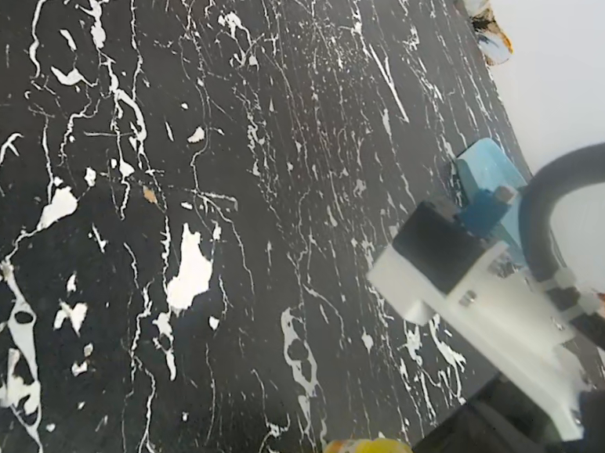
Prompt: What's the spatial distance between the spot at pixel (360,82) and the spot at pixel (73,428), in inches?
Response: ~14 in

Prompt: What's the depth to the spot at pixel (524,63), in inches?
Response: Around 33 in.

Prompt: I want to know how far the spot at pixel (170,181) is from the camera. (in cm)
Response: Looks like 26 cm.

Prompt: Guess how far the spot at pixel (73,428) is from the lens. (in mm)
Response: I'd estimate 191 mm.

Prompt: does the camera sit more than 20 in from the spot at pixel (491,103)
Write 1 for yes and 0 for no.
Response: 1

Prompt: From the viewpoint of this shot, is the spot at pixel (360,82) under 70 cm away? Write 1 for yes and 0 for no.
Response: 1

